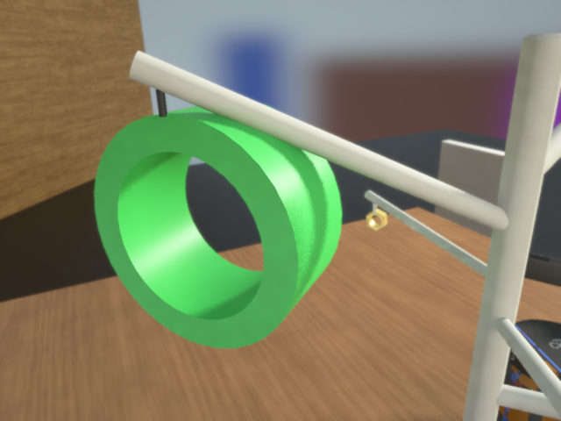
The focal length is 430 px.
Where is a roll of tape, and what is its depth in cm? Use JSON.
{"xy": [173, 245], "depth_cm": 22.4}
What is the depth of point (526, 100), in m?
0.177
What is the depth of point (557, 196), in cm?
335.8
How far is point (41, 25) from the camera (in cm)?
351.6
